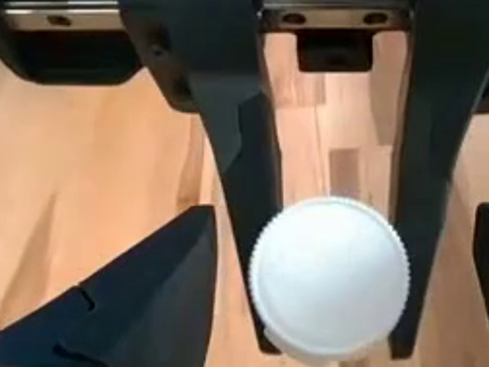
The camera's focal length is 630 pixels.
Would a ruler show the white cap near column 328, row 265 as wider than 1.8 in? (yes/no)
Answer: No
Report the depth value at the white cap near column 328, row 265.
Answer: 4.1 in from the camera.
